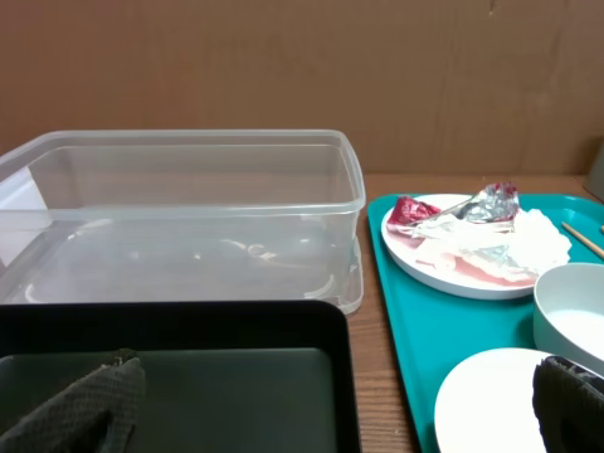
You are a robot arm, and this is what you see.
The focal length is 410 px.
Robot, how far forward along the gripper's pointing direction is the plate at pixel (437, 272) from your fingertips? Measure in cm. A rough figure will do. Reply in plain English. Around 24 cm to go.
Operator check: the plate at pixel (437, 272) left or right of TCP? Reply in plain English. The answer is right.
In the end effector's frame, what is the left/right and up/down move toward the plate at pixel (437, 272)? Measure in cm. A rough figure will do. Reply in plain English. It's 9 cm right and 13 cm down in the gripper's frame.
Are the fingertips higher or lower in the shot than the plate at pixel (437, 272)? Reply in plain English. The fingertips are lower in the shot.
